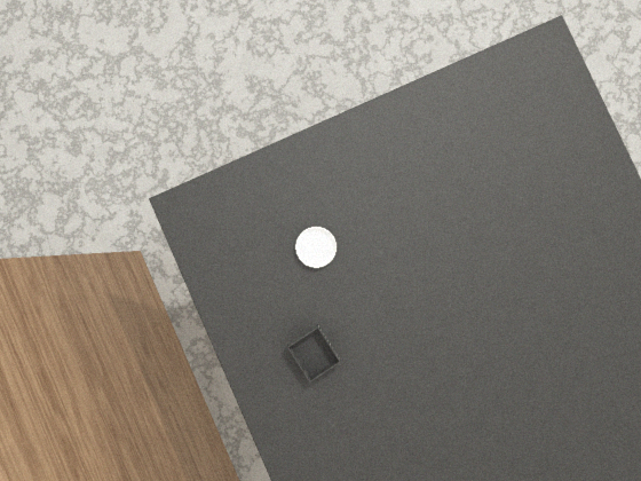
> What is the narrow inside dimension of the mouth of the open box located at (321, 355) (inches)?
3
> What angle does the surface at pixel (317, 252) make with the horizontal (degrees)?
0
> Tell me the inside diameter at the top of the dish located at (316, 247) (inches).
3
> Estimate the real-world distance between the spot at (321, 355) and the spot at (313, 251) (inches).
8
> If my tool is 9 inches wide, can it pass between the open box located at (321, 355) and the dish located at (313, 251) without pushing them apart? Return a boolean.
False
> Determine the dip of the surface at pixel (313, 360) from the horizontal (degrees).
0
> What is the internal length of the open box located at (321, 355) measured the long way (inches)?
3
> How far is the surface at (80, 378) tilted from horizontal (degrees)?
90
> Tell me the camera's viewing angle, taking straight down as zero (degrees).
2
